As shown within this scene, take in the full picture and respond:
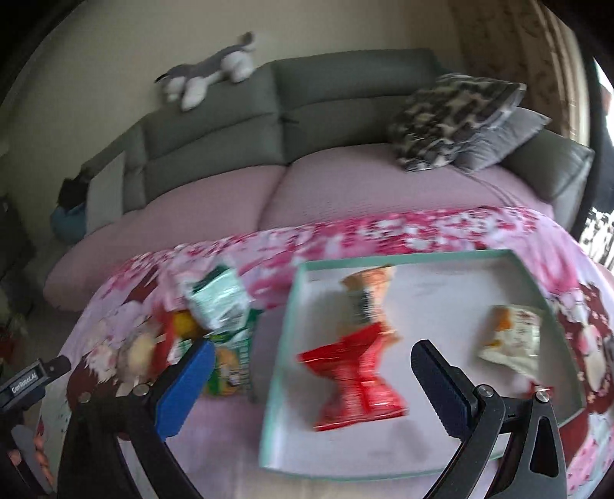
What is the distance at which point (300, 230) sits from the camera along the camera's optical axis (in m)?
0.415

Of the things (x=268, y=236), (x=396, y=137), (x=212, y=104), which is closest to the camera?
(x=268, y=236)

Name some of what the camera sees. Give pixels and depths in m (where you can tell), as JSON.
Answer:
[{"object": "red packet", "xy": [353, 379], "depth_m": 0.151}, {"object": "clear-wrapped bun", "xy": [140, 352]}, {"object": "white-orange packet", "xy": [512, 334]}, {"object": "pale green packet", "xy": [220, 303], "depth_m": 0.240}, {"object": "teal-rimmed tray", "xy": [286, 334], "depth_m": 0.222}, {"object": "orange-white packet", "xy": [368, 299], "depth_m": 0.206}]

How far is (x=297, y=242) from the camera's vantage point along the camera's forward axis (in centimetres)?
38.5

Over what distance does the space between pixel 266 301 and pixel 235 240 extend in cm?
17.9

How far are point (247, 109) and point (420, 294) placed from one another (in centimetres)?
103.7

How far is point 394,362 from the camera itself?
20.1 centimetres

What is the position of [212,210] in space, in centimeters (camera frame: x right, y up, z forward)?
(-27.7, 17.1, 60.9)

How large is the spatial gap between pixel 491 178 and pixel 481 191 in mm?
91

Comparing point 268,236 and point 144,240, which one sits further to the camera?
point 144,240

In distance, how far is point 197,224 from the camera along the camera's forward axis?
0.565 metres

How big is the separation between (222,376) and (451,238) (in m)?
0.358

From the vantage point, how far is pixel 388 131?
2.041ft

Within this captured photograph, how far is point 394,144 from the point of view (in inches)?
22.42

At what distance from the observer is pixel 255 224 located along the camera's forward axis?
1.812 ft

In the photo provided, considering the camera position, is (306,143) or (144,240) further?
(306,143)

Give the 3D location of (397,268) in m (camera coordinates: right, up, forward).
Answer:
(0.107, 0.003, 0.279)

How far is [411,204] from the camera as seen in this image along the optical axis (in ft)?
1.351
